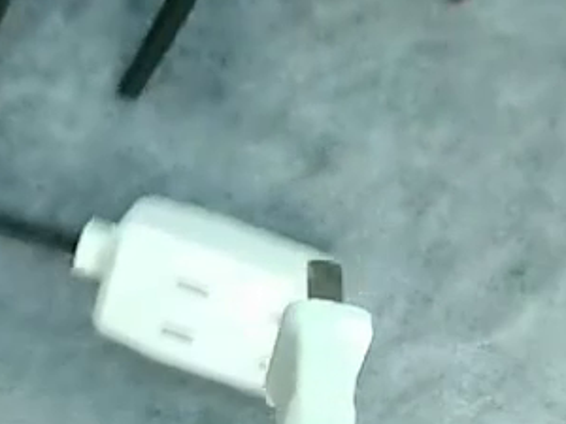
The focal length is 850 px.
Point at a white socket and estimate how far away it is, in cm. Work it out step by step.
Location: (189, 294)
Edges: (169, 364), (223, 215)
Apparent span = √((223 - 169)² + (364 - 215)²) = 158 px
Real span ≈ 3.5 cm
Distance = focal length × real span / apparent span = 850 × 3.5 / 158 = 18.8 cm
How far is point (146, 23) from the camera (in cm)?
16.7
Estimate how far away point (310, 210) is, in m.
0.188
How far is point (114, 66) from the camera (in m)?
0.172
